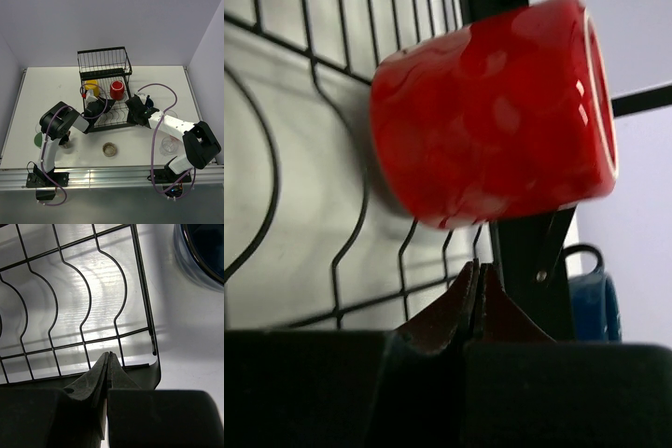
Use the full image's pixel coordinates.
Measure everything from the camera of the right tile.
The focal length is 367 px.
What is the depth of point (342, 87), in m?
0.161
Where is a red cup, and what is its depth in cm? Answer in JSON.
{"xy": [492, 112], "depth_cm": 12.6}
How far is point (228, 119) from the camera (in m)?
0.114
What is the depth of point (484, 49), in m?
0.128
